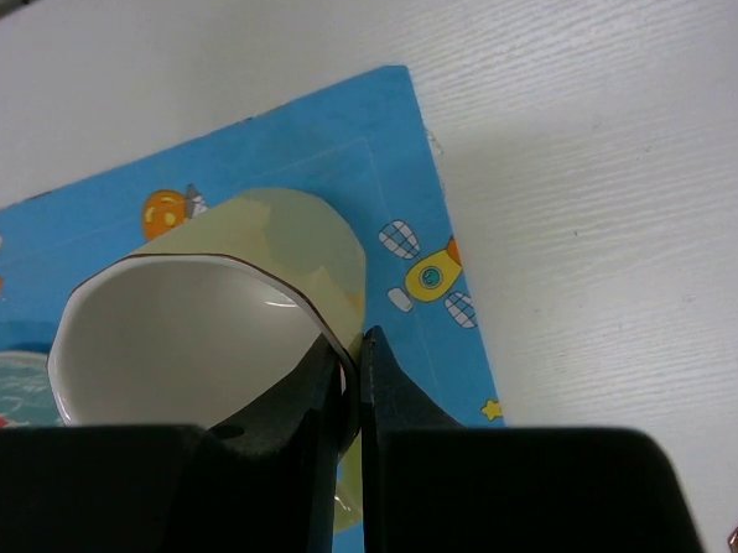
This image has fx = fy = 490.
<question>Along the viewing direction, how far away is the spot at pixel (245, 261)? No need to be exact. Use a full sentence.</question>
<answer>From where the picture was taken, the spot at pixel (245, 261) is about 128 millimeters away.</answer>
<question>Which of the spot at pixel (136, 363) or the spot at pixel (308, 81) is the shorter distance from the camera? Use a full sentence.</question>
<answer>In this photo, of the spot at pixel (136, 363) and the spot at pixel (308, 81), the one closer to the camera is the spot at pixel (136, 363).</answer>
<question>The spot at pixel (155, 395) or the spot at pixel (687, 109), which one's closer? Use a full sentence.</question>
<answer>Comparing the spot at pixel (687, 109) and the spot at pixel (155, 395), the smaller distance from the camera belongs to the spot at pixel (155, 395).</answer>
